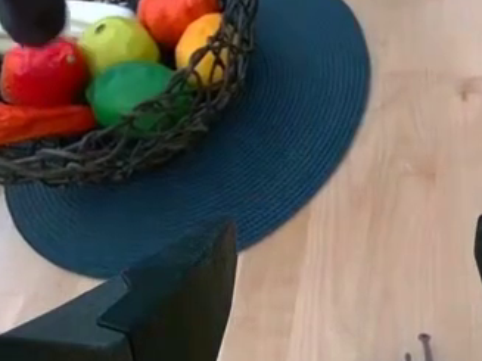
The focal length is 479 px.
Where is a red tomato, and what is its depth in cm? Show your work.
Pixel: (42, 72)
Opposite edges: (2, 71), (87, 71)
Size in pixels = 87 − 2 = 85 px
Physical size ≈ 6.8 cm
Distance = focal length × physical size ÷ size in pixels = 479 × 6.8 ÷ 85 = 38.3 cm
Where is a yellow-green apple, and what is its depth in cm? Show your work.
Pixel: (118, 40)
Opposite edges: (82, 51), (150, 35)
Size in pixels = √((150 − 82)² + (51 − 35)²) = 70 px
Physical size ≈ 6.2 cm
Distance = focal length × physical size ÷ size in pixels = 479 × 6.2 ÷ 70 = 42.4 cm
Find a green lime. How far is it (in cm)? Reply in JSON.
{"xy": [132, 92], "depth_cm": 38.3}
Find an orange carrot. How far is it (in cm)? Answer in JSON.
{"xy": [16, 122], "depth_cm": 38.8}
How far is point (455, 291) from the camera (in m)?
0.309
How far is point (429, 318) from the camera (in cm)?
30.4
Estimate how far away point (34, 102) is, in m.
0.401
